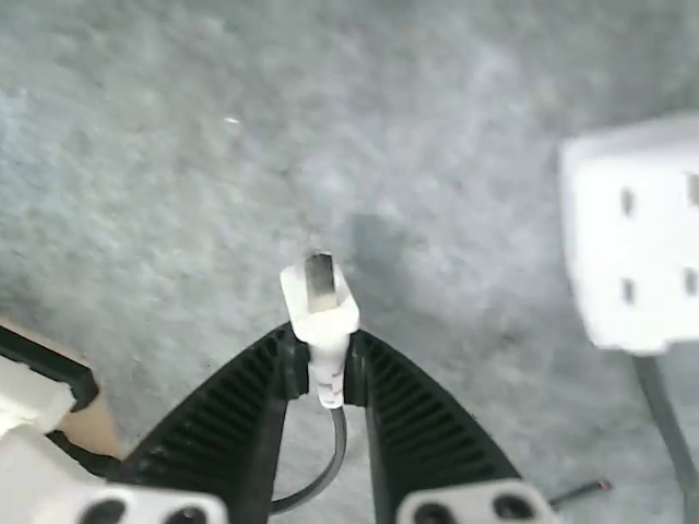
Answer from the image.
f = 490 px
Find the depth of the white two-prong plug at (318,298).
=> Approx. 11.5 cm
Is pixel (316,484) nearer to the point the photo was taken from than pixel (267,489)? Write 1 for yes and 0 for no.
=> 0
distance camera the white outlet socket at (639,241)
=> Approx. 10.4 cm
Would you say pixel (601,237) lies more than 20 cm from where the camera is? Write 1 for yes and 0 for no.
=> 0
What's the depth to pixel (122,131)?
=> Approx. 12.6 cm
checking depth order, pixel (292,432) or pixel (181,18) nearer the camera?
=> Pixel (181,18)
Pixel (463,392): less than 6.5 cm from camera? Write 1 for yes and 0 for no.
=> 0
